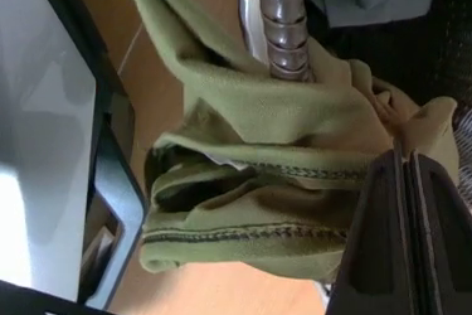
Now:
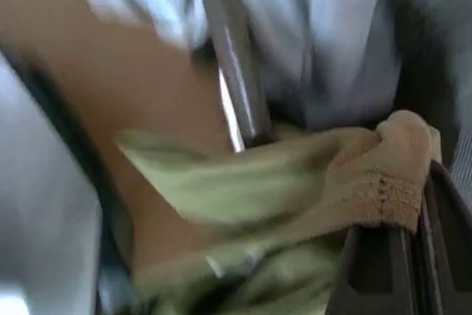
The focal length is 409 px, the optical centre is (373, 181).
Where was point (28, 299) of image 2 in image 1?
[18, 173]
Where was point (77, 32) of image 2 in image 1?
out of view
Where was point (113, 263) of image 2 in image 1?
[108, 150]
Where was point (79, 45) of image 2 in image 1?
out of view
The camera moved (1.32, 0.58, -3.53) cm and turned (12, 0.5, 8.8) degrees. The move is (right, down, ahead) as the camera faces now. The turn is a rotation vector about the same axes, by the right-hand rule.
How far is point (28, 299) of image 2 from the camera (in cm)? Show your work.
In image 1: (18, 173)
Lens distortion: too large to triangulate
Estimated depth ≈ 39.9 cm
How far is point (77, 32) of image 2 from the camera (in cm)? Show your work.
In image 1: out of view, so can't triangulate
Estimated depth ≈ 51.8 cm
